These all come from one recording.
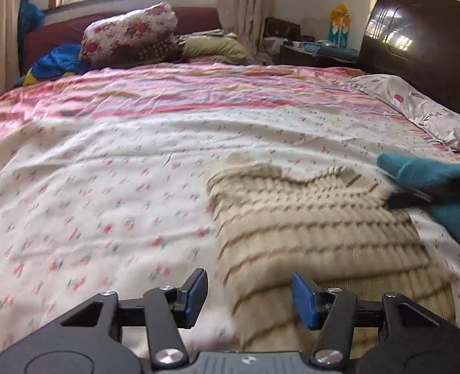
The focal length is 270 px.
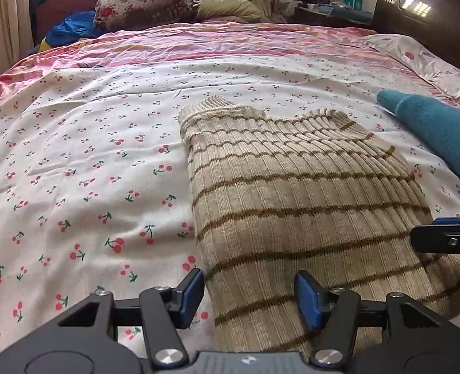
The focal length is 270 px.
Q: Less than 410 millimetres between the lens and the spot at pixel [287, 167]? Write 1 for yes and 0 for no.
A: 1
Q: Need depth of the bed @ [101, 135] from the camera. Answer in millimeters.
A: 320 millimetres
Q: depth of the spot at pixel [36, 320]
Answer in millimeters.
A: 149 millimetres
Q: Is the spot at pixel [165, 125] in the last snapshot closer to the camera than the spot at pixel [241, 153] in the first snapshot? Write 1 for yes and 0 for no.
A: 1
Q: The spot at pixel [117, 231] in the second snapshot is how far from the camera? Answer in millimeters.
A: 208 millimetres
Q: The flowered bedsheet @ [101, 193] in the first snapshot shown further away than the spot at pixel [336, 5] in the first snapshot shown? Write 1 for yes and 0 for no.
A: 0
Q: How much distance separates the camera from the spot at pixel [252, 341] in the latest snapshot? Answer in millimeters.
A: 119 millimetres
